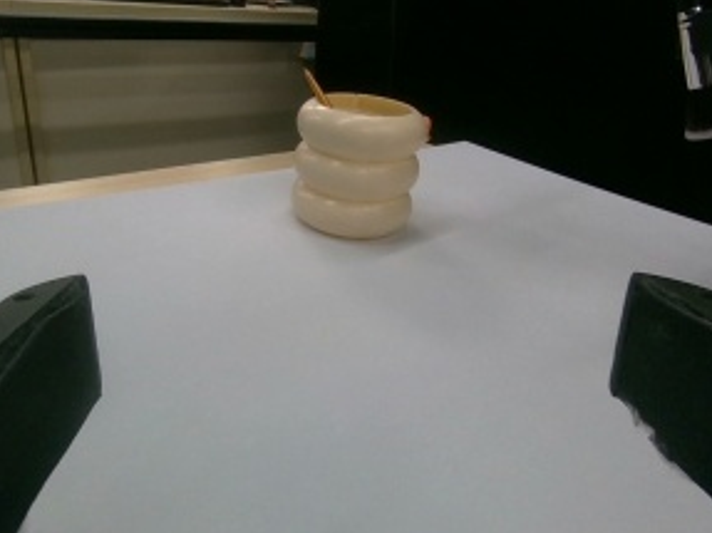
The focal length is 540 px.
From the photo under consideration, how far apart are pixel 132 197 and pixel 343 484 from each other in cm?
33.3

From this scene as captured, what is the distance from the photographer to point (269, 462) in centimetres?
23.1

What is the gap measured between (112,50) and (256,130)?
1.833 feet

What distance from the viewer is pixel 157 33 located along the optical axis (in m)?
1.133

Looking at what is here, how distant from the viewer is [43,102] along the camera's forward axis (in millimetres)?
1360

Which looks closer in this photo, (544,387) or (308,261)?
(544,387)

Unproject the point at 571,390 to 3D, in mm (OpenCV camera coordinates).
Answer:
(116, 68, 307)

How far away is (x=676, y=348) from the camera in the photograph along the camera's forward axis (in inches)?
3.23

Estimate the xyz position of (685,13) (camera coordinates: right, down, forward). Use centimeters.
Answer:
(19.1, -14.8, 33.2)

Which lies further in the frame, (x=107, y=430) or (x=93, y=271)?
(x=93, y=271)

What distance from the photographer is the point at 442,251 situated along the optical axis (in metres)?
0.441

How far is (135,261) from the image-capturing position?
0.361 meters

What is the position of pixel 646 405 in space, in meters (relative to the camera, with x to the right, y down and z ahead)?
(0.044, 0.021, 0.087)

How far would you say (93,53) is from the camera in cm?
140.4

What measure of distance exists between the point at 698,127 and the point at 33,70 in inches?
58.71

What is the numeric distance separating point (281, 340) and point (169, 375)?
0.220 ft

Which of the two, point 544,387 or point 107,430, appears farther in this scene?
point 544,387

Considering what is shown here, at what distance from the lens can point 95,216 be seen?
1.353 ft

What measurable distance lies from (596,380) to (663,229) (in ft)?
0.976

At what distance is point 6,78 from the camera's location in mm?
1271

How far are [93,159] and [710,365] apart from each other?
1694 millimetres

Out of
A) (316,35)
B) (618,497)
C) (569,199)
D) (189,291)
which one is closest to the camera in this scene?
(618,497)

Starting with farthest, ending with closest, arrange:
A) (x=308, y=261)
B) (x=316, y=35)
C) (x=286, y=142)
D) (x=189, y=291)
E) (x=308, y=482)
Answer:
(x=286, y=142), (x=316, y=35), (x=308, y=261), (x=189, y=291), (x=308, y=482)
